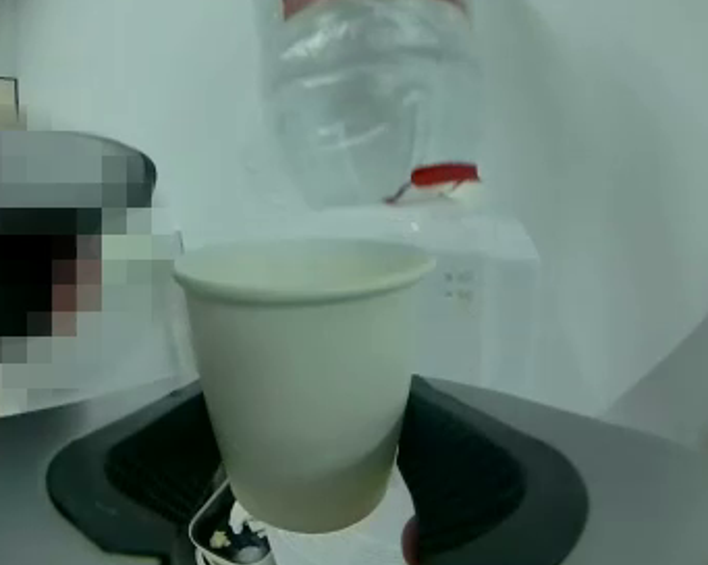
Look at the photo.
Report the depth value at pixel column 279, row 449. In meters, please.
The depth is 0.07 meters.
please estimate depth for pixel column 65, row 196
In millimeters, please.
Maybe 74 millimeters.
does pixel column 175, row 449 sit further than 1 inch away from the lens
yes
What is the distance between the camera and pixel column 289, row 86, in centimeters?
Its depth is about 25 centimeters.
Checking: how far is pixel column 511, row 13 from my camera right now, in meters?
Roughly 0.34 meters.
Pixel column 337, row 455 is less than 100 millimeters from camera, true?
yes
